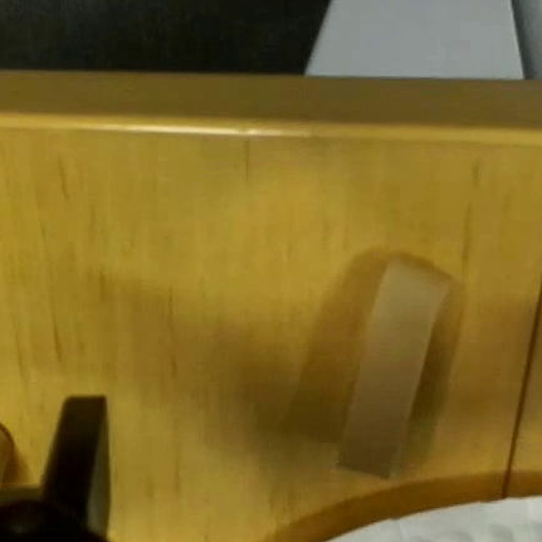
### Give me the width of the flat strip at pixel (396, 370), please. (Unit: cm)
1.3 cm

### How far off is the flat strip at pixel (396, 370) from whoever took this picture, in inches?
8.0 in

